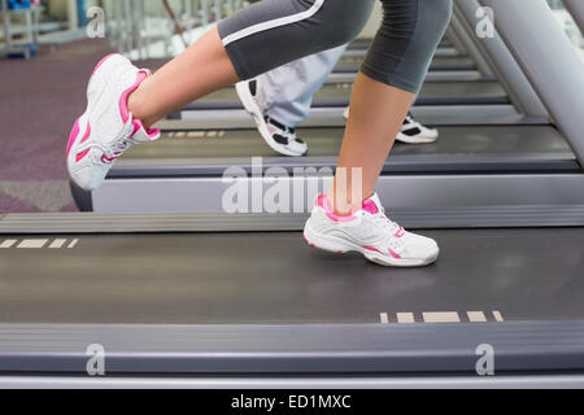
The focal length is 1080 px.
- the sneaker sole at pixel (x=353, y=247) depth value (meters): 2.13
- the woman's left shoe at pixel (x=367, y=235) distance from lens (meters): 2.10
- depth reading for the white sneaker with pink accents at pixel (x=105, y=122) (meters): 2.00
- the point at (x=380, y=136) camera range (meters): 1.98
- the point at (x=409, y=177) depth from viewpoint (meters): 2.87
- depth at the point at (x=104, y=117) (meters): 2.01
